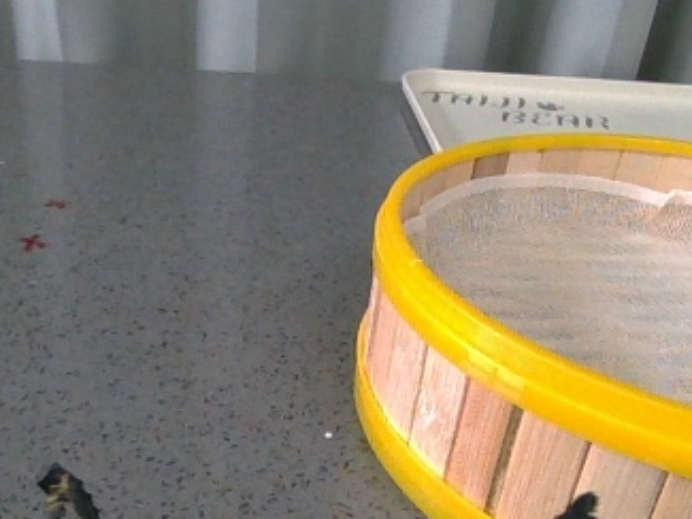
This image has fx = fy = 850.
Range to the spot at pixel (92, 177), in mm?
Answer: About 481 millimeters.
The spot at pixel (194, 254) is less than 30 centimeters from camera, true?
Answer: No.
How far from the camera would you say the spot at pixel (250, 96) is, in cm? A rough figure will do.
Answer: Approximately 66 centimeters.
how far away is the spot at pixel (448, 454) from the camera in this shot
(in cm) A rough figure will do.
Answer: I'd say 24 centimeters.
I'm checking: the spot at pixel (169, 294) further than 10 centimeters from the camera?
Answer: Yes.
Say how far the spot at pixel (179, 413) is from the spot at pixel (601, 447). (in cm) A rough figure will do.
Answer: Estimated: 14 centimeters.
